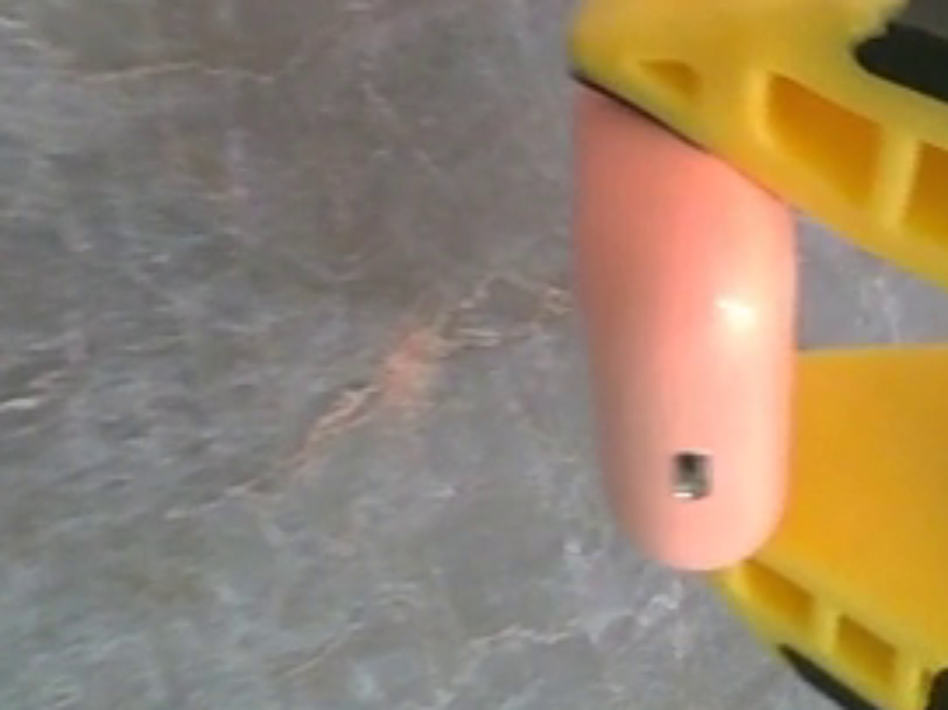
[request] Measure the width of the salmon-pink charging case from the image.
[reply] ~2.0 cm
